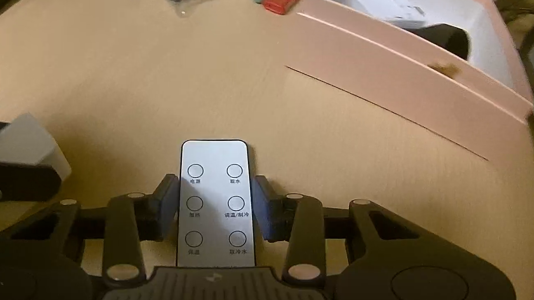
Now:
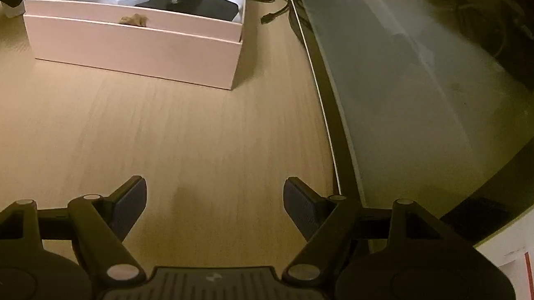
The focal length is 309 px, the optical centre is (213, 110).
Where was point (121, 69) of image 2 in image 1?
[400, 113]
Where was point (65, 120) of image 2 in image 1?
[344, 169]
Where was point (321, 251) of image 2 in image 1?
on the gripper
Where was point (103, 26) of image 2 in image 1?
[413, 65]
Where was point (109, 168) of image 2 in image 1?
hidden
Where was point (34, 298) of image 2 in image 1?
on the gripper
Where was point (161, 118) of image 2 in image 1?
[440, 184]
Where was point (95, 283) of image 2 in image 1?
on the gripper
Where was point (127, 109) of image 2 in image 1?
[409, 167]
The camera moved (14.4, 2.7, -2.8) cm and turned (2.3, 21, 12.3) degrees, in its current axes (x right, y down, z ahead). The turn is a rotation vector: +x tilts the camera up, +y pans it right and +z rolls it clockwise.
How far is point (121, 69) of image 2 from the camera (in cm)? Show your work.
Match in image 1: (400, 113)
Lens distortion: too large to triangulate
Estimated depth ≈ 27.4 cm
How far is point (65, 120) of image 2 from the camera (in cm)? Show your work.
Match in image 1: (344, 169)
Lens distortion: too large to triangulate
Estimated depth ≈ 23.5 cm
